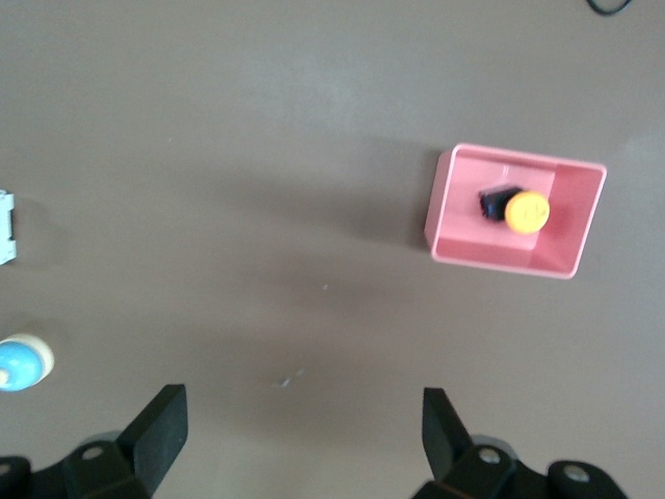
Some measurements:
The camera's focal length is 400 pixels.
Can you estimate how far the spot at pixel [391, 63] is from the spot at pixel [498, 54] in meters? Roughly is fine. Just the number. 0.11
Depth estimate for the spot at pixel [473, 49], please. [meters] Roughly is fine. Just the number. 0.40
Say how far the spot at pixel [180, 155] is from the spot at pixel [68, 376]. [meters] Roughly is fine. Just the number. 0.31
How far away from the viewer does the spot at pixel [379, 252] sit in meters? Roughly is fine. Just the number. 0.45
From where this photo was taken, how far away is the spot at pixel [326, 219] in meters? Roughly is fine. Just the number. 0.44
